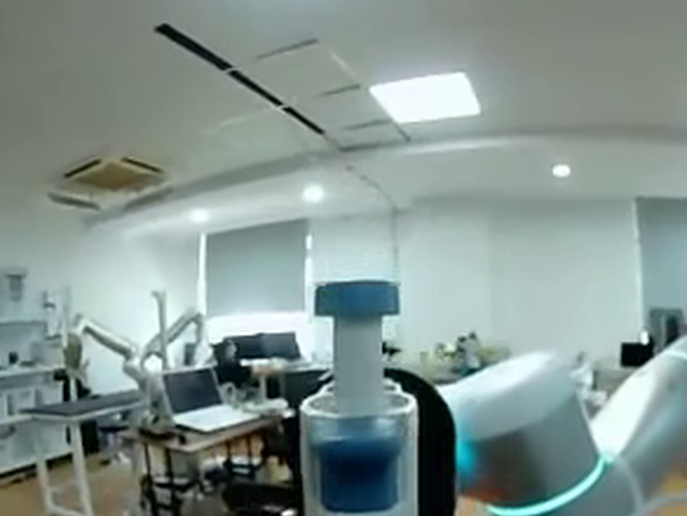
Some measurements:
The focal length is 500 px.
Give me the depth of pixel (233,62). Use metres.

approximately 2.578 m

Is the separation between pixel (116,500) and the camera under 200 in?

yes

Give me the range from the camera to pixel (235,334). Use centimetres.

approximately 623.1 cm

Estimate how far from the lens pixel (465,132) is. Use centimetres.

approximately 370.6 cm

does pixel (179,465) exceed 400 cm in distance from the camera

no

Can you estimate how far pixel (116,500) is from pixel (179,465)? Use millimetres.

approximately 820 mm

